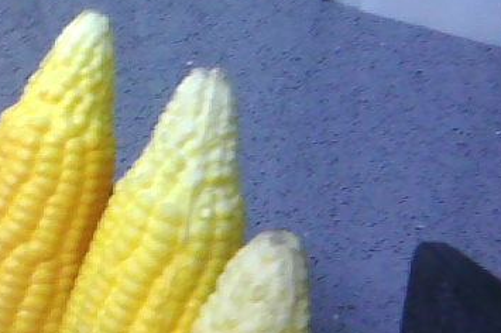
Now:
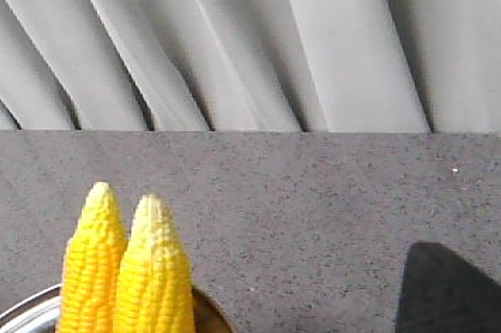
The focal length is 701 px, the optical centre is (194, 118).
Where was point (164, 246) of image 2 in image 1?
[218, 186]
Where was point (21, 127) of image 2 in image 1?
out of view
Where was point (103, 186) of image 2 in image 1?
[95, 20]
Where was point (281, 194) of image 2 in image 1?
[284, 79]
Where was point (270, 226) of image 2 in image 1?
[264, 122]
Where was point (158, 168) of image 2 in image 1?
out of view
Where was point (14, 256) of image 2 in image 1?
out of view
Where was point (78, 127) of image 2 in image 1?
out of view
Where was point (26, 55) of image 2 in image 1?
out of view
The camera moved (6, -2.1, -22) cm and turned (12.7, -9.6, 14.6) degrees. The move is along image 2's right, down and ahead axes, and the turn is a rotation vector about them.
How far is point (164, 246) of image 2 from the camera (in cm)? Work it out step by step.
Same point in image 1: (218, 186)
Lens distortion: small
Without the rotation = (218, 186) rotated by (-12.7, 9.6, -14.6) degrees = (379, 326)
Shift in x = 379 − 164 = 215 px
Pixels from centre = 379 − 194 = 185 px
Depth = (focal length × move right − pixels from centre × move ahead) ÷ shift = (701 × 6 − 185 × (-22)) ÷ 215 = (4206 − (-4070)) ÷ 215 = 8276 ÷ 215 = 38.5 cm
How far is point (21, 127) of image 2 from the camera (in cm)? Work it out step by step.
Same point in image 1: out of view, so can't triangulate
Estimated depth ≈ 103.7 cm
